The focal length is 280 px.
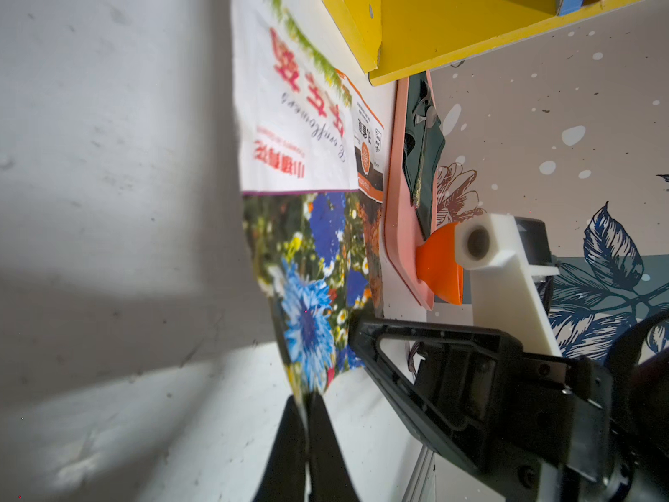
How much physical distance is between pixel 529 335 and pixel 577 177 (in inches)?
19.40

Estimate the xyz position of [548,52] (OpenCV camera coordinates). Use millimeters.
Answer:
(400, -352, 572)

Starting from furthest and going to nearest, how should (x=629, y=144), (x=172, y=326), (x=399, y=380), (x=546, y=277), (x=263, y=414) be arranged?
(x=629, y=144) → (x=546, y=277) → (x=399, y=380) → (x=263, y=414) → (x=172, y=326)

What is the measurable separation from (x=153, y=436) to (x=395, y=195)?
279 millimetres

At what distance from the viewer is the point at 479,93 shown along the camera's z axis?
2.026 ft

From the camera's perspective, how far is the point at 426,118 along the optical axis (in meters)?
0.510

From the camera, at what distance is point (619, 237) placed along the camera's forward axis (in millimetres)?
502

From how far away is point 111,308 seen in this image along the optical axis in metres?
0.066

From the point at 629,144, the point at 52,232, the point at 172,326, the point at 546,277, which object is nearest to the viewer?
the point at 52,232

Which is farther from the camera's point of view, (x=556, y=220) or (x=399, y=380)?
(x=556, y=220)

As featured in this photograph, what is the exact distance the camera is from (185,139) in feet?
0.263

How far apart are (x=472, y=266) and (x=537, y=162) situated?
482 millimetres

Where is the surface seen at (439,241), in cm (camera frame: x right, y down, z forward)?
(14.2, -1.3, 40.7)

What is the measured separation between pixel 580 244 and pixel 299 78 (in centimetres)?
60.0

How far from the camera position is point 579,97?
54.3 centimetres

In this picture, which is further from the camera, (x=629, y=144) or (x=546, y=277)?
(x=629, y=144)

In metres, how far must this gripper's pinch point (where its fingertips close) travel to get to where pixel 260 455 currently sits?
0.048

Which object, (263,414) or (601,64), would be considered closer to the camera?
(263,414)

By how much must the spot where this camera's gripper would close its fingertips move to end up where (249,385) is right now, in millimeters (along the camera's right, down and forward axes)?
(-26, 4, 19)

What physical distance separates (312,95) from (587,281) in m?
0.594

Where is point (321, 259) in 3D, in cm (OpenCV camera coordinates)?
(-0.6, 0.3, 11.8)

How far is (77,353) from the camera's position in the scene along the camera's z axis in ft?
0.198

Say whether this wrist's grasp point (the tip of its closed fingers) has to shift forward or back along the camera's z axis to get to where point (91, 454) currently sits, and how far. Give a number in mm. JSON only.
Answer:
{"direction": "back", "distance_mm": 32}

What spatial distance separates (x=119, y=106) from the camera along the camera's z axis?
6.5 cm

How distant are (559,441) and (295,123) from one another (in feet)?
0.536

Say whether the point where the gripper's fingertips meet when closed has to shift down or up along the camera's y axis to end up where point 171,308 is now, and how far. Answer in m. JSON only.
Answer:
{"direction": "up", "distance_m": 0.032}

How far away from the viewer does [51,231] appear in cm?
5.4
